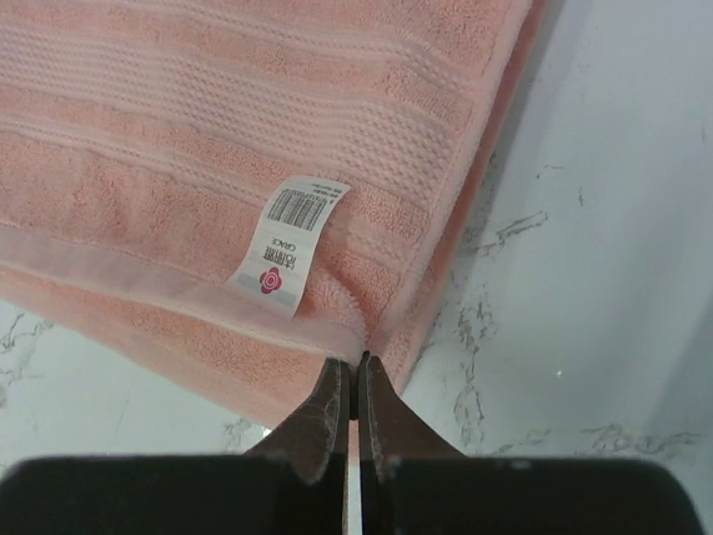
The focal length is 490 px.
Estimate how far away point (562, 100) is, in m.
0.17
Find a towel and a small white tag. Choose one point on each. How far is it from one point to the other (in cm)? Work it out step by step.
Towel: pixel (135, 128), depth ≈ 21.3 cm
Small white tag: pixel (271, 275), depth ≈ 18.1 cm
Difference in the image plane ≈ 9.4 cm
Depth difference = 21.3 - 18.1 = 3.2 cm
Straight-line distance = √(difference in the image plane² + depth difference²) = √(9.4² + 3.2²) = 9.9 cm
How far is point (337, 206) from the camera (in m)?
0.17
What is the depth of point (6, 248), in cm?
22.7
